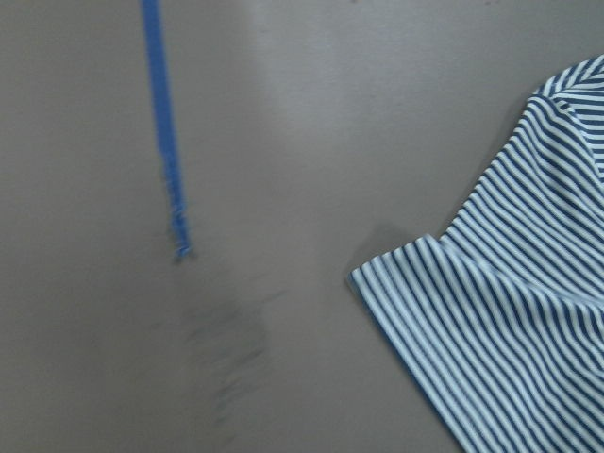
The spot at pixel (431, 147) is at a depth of 0.260 metres.
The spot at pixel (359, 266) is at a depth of 0.241 metres.
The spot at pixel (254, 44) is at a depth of 0.253 metres.
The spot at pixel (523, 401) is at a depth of 0.239 metres.
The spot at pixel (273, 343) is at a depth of 0.227 metres.
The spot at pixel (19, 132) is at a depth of 0.226 metres.
